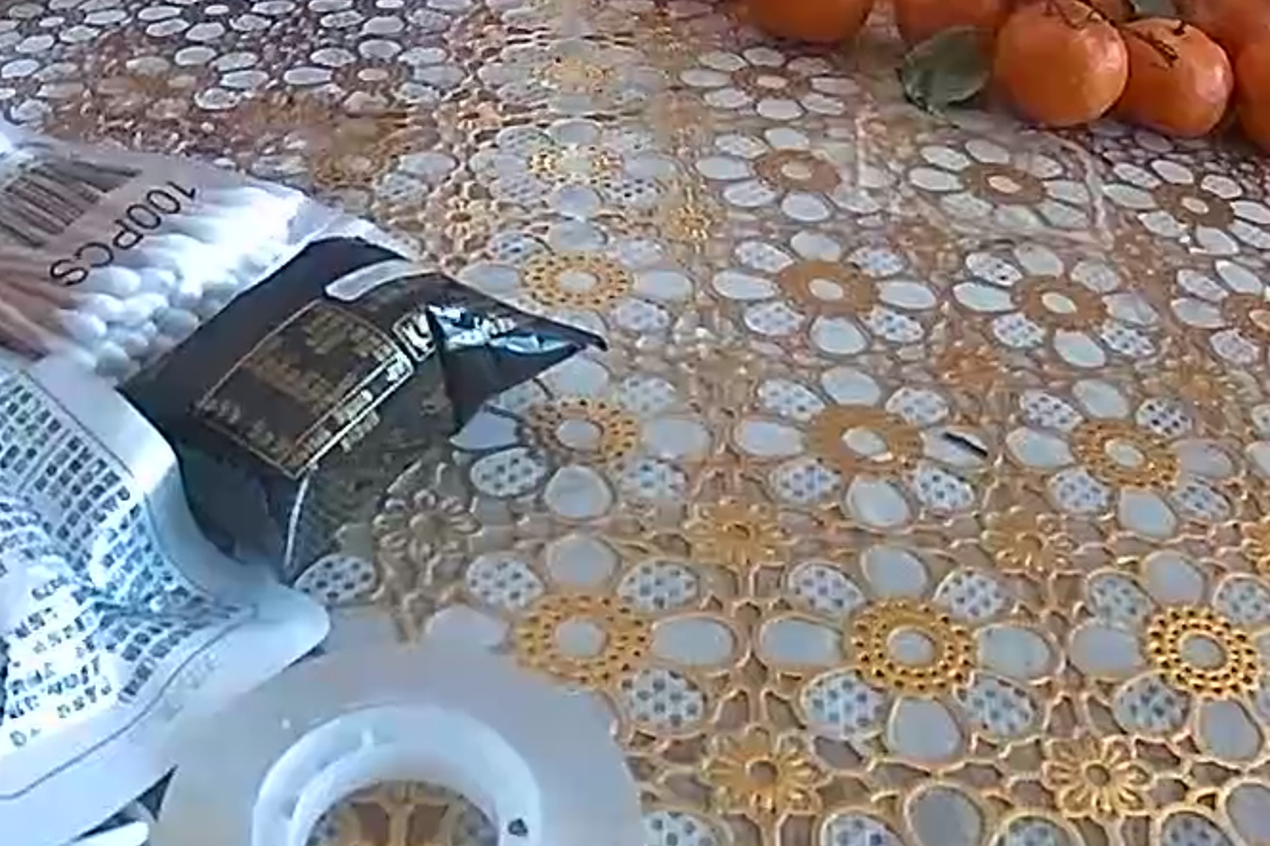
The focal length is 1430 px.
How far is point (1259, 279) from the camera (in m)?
0.28
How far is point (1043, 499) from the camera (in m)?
0.23
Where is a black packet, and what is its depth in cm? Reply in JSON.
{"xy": [333, 375], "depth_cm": 21.1}
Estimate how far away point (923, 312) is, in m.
0.27
